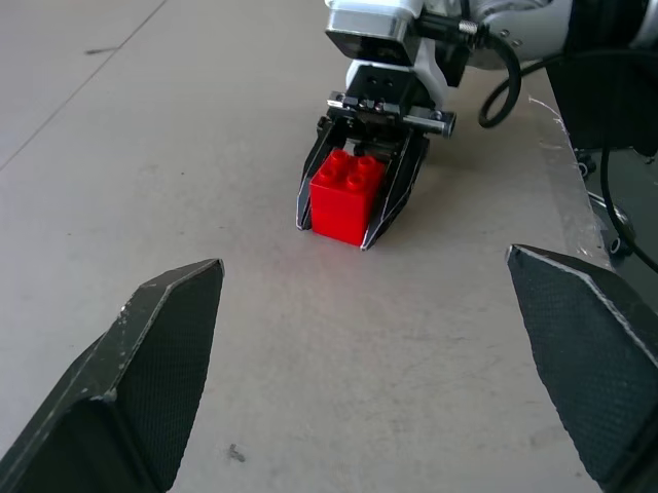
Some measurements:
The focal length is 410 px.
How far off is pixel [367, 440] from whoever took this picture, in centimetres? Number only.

16.7

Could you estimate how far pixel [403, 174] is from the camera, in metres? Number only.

0.225

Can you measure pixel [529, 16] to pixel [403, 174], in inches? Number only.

4.9

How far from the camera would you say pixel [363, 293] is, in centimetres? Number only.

21.1

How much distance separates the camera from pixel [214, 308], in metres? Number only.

0.095

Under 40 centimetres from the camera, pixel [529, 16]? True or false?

true

